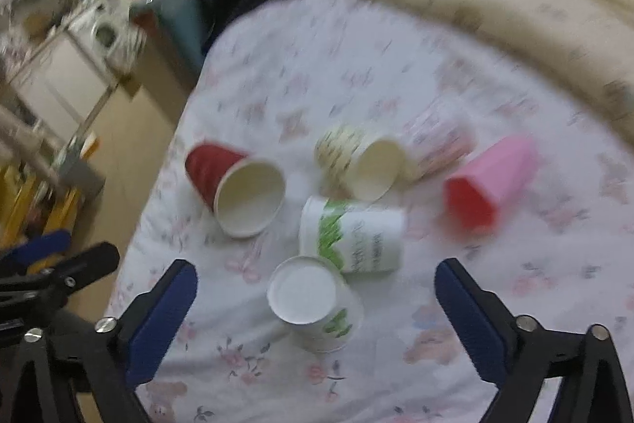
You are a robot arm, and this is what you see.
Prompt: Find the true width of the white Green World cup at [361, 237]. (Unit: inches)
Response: 3.2 inches.

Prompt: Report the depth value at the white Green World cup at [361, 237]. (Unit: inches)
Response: 8.9 inches.

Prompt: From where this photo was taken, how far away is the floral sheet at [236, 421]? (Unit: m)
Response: 0.187 meters.

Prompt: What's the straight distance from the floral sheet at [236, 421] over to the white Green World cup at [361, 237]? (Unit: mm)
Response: 197 millimeters.

